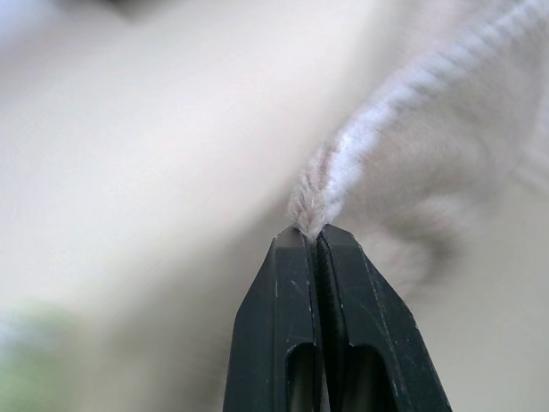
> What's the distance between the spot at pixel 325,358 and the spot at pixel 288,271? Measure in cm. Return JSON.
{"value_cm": 1.8}
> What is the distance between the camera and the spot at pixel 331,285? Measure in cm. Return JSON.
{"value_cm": 6.8}
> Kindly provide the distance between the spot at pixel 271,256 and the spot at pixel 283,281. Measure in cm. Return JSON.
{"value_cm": 0.9}
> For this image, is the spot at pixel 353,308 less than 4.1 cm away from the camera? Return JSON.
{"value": false}
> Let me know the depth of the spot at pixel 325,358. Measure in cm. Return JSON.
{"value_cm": 6.6}
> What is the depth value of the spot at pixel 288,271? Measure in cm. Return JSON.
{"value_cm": 7.1}
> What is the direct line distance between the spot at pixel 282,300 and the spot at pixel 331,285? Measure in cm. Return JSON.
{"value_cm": 1.1}
